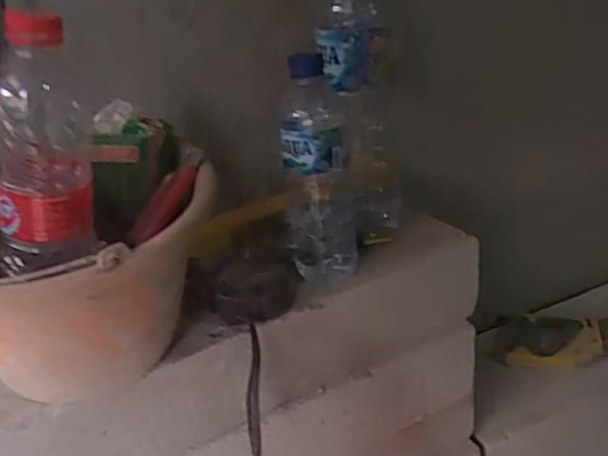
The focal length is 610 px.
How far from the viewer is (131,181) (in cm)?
51.1

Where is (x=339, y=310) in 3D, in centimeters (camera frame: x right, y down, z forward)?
(3.5, 8.3, 61.5)

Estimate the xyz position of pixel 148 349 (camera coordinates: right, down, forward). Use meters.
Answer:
(-0.130, 0.102, 0.511)

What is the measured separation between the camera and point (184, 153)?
0.516 m

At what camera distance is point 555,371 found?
2.987 feet

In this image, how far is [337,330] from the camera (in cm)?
62.5

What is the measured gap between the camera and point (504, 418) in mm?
858

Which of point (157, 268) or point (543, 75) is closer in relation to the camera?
point (157, 268)

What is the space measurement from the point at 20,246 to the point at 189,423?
25.0 cm

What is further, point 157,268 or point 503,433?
point 503,433

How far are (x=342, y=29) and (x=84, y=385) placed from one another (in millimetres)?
414

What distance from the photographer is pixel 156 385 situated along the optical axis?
21.14 inches

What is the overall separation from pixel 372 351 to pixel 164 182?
0.962ft

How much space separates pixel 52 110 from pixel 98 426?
27.5 cm

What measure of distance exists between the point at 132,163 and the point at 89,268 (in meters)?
0.139

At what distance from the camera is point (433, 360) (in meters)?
0.691

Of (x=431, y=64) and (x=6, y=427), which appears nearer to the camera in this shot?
(x=6, y=427)

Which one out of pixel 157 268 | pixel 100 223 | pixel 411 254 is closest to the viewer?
pixel 157 268

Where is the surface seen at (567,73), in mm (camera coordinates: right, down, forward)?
(441, -259, 1025)

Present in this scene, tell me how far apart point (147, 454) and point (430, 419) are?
338mm

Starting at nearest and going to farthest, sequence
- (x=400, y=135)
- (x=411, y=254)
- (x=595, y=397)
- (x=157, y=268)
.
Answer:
(x=157, y=268)
(x=411, y=254)
(x=400, y=135)
(x=595, y=397)

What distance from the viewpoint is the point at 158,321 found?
50.0 centimetres

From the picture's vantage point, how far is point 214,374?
0.561 m
